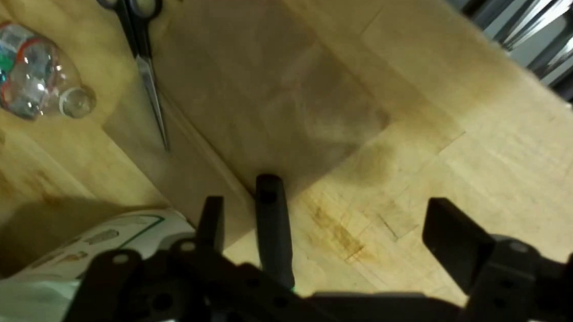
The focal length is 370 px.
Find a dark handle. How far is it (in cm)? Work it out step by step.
Pixel: (271, 209)
Edges: (256, 233), (289, 230)
Apparent size = sqrt((289 - 256)^2 + (233 - 230)^2) = 33 px
Real size ≈ 2.8 cm
Distance from the camera = focal length * real size / apparent size = 370 * 2.8 / 33 = 31.4 cm
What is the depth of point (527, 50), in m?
0.358
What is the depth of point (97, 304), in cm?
8.9
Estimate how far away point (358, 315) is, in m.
0.089
